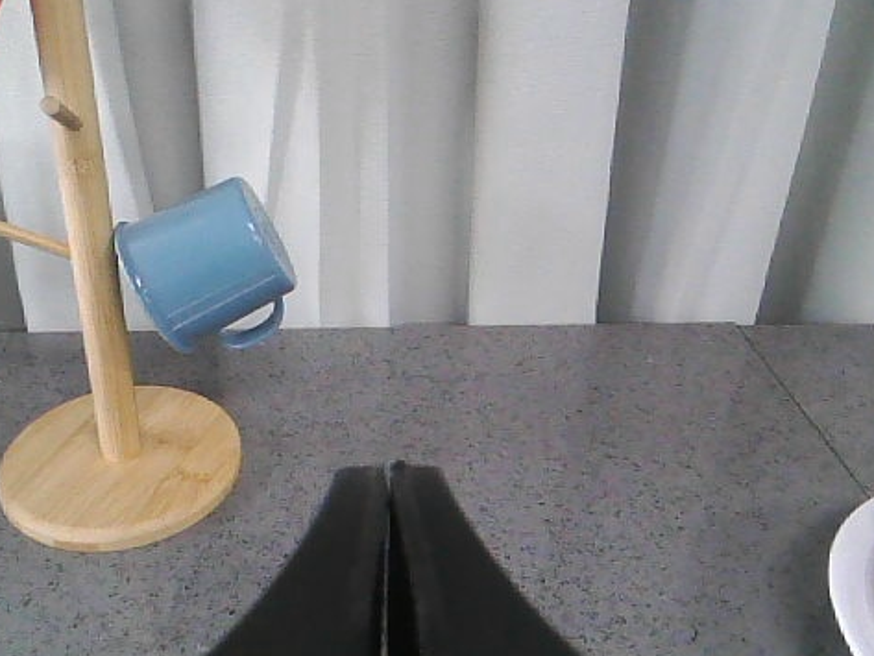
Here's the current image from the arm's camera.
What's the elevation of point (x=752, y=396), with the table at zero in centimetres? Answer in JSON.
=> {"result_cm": 0.0}
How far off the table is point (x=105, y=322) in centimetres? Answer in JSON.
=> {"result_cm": 9.9}
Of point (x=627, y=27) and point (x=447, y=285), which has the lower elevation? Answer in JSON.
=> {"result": "point (x=447, y=285)"}
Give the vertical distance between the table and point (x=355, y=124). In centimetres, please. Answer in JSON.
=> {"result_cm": 15.3}
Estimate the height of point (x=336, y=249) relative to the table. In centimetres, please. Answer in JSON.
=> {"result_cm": 6.2}
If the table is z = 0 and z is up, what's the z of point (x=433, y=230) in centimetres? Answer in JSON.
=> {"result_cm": 7.1}
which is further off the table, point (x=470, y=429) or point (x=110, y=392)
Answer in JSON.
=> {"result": "point (x=110, y=392)"}
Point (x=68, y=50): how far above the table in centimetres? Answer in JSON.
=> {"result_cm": 24.0}
